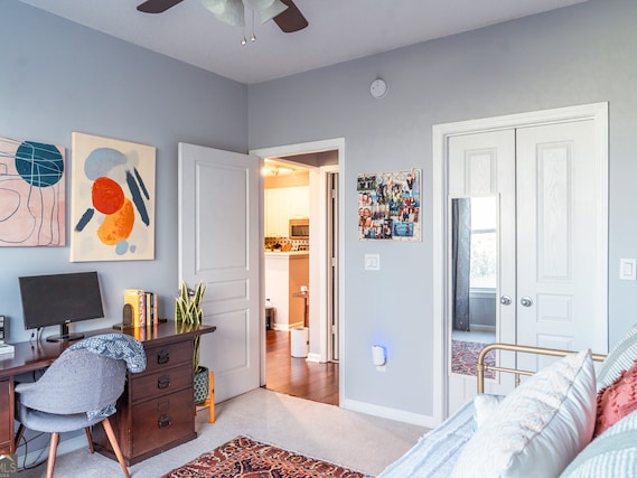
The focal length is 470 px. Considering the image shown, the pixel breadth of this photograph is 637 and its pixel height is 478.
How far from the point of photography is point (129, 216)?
336cm

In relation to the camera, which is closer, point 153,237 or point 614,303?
point 614,303

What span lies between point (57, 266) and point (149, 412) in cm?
109

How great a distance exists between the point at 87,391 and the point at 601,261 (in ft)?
9.78

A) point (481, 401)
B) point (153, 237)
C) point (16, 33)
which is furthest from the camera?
point (153, 237)

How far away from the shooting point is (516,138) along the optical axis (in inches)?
126

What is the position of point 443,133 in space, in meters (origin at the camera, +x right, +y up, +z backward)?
(0.90, 0.75, -3.42)

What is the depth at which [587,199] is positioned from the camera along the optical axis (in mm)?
2989

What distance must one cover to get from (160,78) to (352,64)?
1517 millimetres

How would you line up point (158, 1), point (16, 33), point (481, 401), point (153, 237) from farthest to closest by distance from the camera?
point (153, 237)
point (16, 33)
point (158, 1)
point (481, 401)

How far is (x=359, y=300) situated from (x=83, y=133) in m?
2.34

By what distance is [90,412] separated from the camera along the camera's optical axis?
2457 mm

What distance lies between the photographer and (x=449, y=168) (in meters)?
3.45

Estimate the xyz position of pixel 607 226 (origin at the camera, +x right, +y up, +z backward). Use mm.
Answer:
(1716, 73, -2869)

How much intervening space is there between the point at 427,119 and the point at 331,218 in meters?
2.08

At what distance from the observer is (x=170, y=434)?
305cm

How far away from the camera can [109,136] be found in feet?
10.7

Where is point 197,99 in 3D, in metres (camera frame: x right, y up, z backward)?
(-1.01, 1.17, -3.94)

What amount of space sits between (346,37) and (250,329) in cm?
257

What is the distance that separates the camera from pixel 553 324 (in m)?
3.10

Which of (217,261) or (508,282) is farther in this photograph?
(217,261)

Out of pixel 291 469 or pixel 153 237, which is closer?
pixel 291 469

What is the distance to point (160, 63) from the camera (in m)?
3.63
